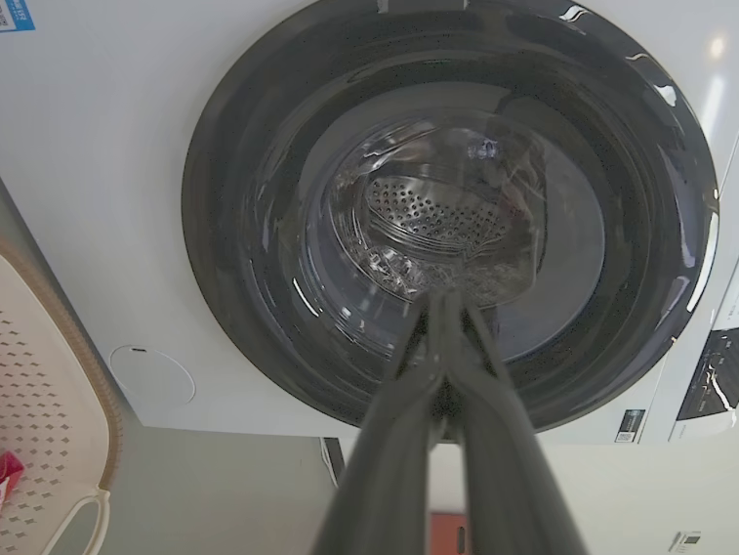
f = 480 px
> How far is the surface at <681, 324> to the basket @ <36, 385>, in inches?
Roughly 24.4 in.
> I'd like the distance from the camera to the surface at <463, 245>. Use inches.
Roughly 19.9 in.
> How far away does the surface at <630, 228> sit from the point where this was shot, in inches?
Roughly 15.9 in.
> Compute the depth of the basket @ <36, 385> in camera coordinates. Use inches.
Roughly 19.5 in.
> How much more distant than the surface at <681, 324> is the surface at <257, 408>, in inches?
Roughly 9.0 in.
> Say the depth of the surface at <622, 220>. Use inches.
Roughly 16.0 in.
> How far is the surface at <334, 396> from me, looking through this camera, in inches?
Roughly 22.2 in.
